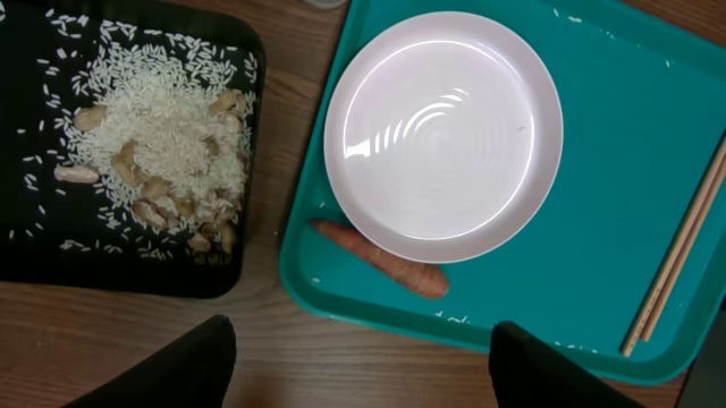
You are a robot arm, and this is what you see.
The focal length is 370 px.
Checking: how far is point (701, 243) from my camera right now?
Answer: 34.9 cm
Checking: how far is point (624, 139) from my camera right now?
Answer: 31.7 cm
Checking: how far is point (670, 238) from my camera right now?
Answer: 34.3 cm
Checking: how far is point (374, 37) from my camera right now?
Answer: 27.3 cm
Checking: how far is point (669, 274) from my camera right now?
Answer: 35.0 cm
